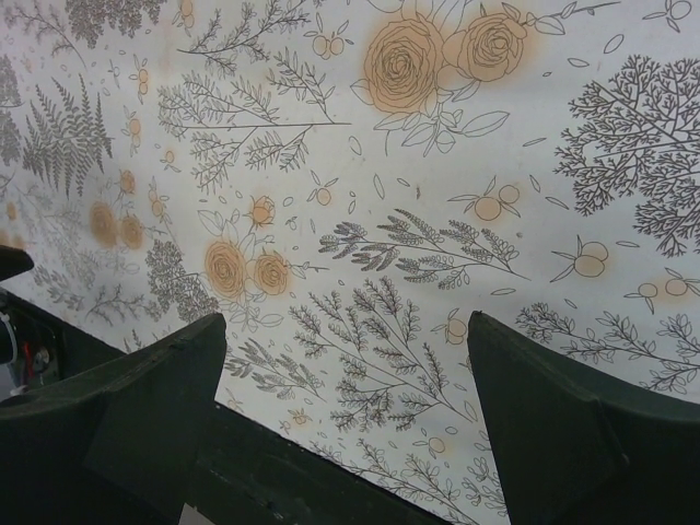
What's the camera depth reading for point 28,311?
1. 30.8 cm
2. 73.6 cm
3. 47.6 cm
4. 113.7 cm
3
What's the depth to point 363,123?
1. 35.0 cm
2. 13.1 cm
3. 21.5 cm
3
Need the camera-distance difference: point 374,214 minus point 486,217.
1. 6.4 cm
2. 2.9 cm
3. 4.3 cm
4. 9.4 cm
2
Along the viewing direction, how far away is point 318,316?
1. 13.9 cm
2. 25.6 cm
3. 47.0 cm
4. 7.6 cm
2
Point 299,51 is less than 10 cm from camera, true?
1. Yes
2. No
2
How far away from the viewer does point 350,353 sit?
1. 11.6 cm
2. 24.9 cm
2
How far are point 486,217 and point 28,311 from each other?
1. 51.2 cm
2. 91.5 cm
1
